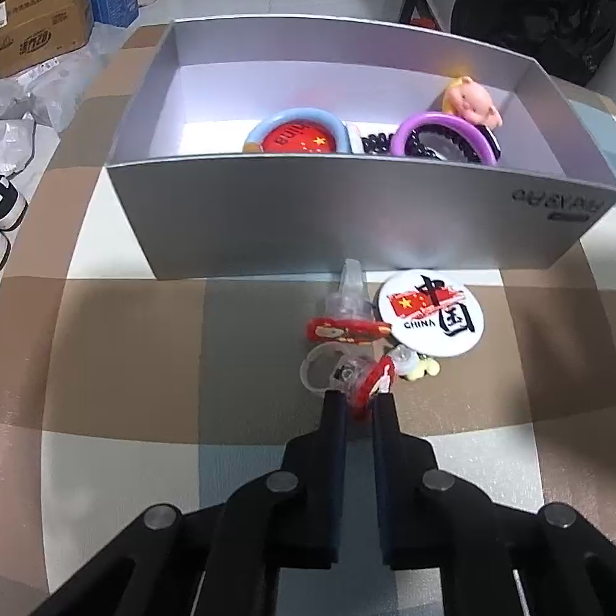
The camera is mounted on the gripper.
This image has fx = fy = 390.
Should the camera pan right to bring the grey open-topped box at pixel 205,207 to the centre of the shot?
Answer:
no
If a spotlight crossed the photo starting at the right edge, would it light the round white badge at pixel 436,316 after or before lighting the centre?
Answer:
before
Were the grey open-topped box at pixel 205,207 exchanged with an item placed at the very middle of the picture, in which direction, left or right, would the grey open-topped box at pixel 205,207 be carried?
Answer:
right
